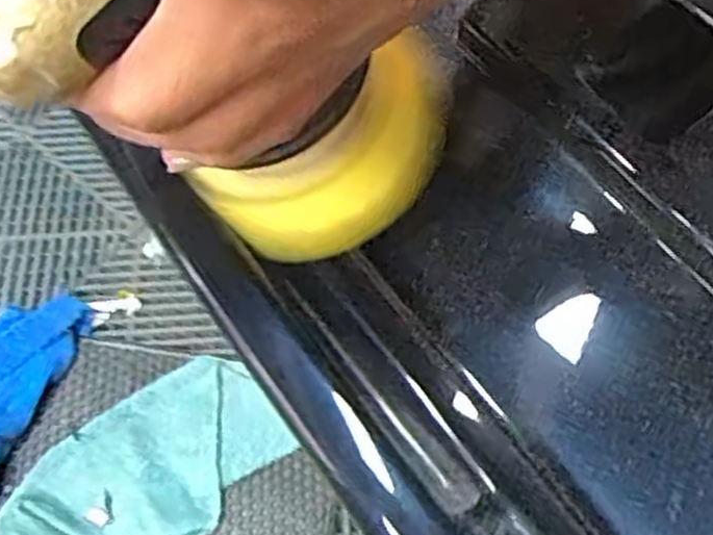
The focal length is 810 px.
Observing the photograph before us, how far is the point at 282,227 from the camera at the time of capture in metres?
0.286

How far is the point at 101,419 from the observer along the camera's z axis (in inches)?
29.29

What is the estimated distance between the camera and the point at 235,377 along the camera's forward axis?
76.9 centimetres

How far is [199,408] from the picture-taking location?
75.1 cm

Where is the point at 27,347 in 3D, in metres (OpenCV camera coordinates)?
(-0.303, 0.073, 0.777)

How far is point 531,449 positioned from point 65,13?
225 millimetres

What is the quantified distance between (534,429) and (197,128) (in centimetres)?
18.1

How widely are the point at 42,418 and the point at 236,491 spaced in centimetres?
19.3

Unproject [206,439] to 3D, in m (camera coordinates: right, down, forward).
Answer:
(-0.132, 0.153, 0.739)

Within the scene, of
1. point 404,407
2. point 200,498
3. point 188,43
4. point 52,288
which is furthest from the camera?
point 52,288

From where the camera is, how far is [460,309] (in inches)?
13.33

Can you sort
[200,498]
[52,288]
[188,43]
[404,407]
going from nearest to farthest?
1. [188,43]
2. [404,407]
3. [200,498]
4. [52,288]

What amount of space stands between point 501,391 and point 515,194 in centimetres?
8.4

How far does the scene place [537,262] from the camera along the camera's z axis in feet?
1.103

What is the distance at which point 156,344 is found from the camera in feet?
2.663

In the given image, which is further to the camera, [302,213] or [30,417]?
[30,417]

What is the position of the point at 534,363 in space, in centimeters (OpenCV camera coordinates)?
(7.2, 3.9, 32.6)

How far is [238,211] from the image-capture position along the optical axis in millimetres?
283

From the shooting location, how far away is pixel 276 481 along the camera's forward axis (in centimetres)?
73.3

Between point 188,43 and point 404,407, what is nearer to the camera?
point 188,43

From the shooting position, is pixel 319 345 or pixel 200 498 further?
pixel 200 498

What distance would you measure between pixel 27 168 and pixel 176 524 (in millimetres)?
433

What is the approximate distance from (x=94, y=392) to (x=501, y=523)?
23.87 inches
